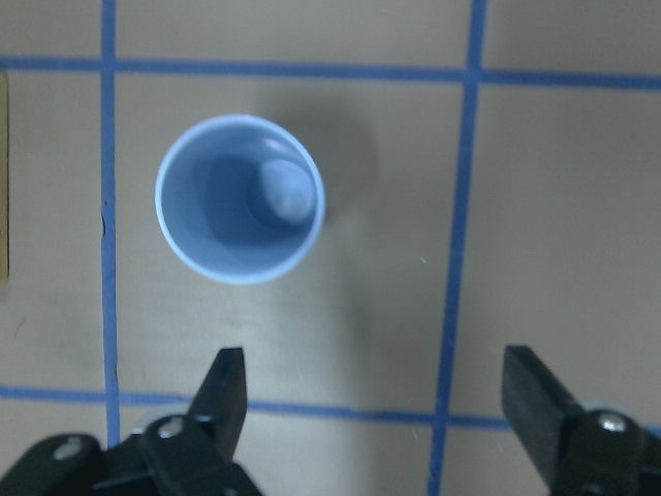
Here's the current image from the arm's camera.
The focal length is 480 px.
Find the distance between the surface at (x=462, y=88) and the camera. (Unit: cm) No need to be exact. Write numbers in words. thirty-one centimetres
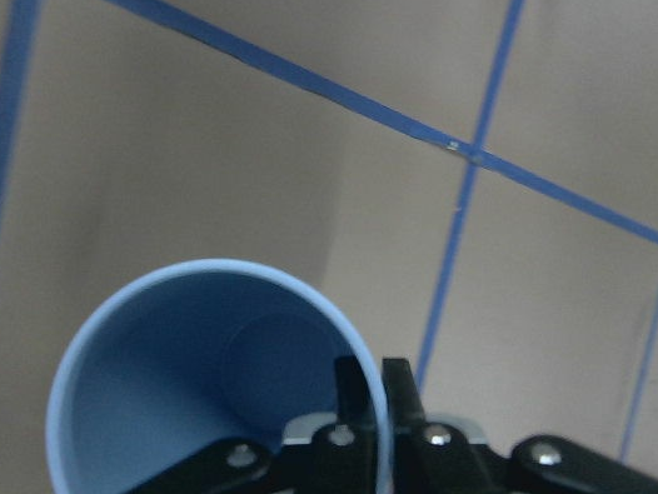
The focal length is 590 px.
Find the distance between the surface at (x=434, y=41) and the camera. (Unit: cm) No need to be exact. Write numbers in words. thirty-two centimetres
